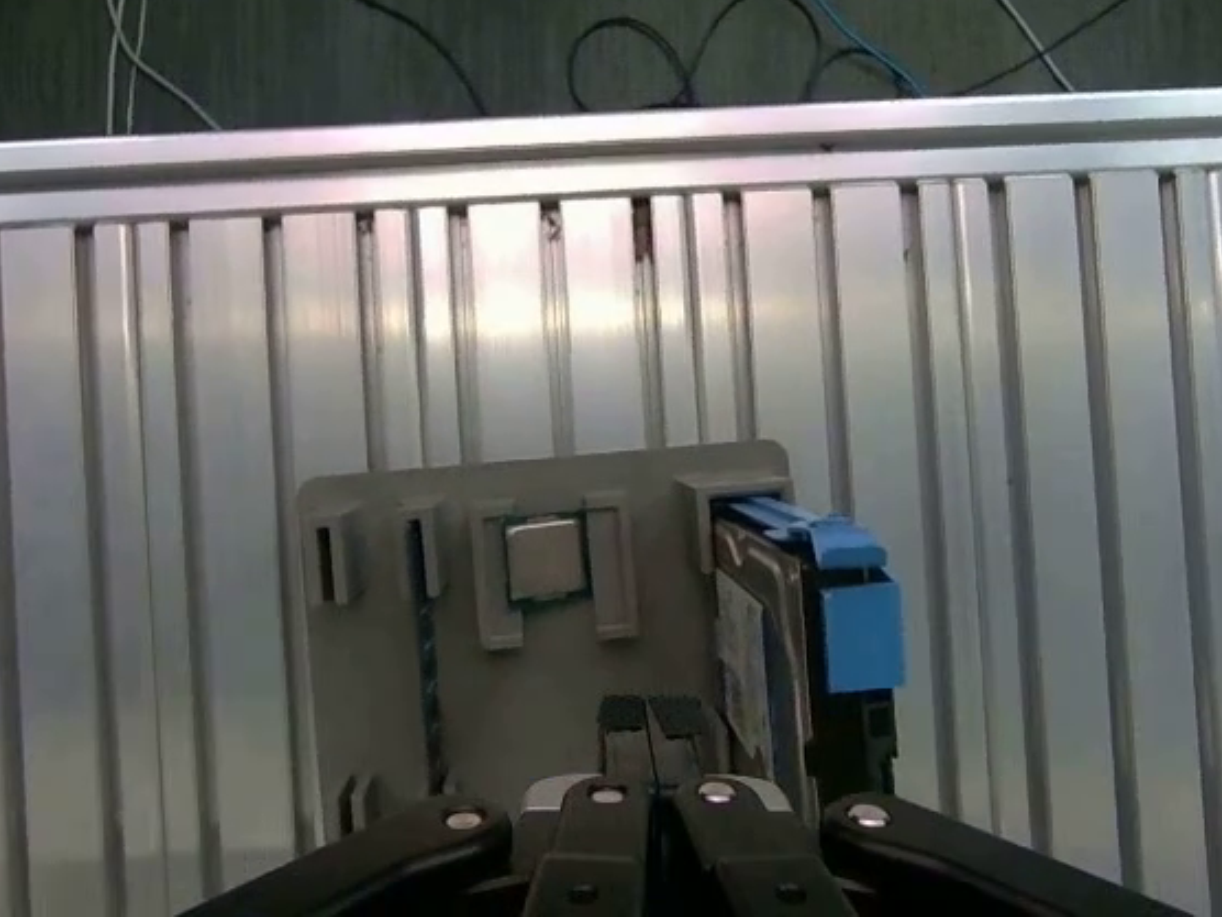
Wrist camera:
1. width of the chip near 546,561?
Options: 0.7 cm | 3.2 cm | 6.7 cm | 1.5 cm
3.2 cm
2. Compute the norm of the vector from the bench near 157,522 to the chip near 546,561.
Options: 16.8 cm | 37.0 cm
16.8 cm
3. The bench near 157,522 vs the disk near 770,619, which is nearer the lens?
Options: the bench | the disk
the disk
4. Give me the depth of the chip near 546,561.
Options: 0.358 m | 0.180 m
0.358 m
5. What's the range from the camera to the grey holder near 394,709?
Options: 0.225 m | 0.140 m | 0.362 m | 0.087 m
0.362 m
